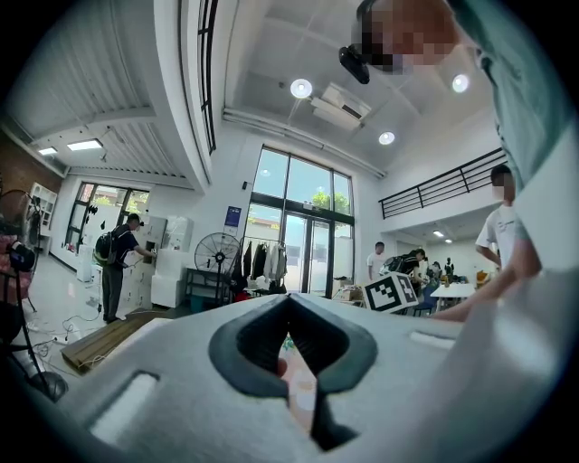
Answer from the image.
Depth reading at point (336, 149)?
~3.86 metres

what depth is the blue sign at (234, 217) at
~2.81 metres

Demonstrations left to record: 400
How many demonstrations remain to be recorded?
400 demonstrations

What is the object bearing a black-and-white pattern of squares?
It is a panel with a square visual marker printed on it.

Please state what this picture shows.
The picture shows a wide-angle view from a gripper inside a bright, high-ceilinged room where several people are present.

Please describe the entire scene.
A pale gripper with dark jaws fills the foreground, and a person leans in from the upper right. Behind it is a bright, high-ceilinged room with tall glass doors, a fan, hanging clothes and a dark railing on the upper level. Several other people are in the room, including one on the left who wears a backpack.

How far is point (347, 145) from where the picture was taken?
~4.44 metres

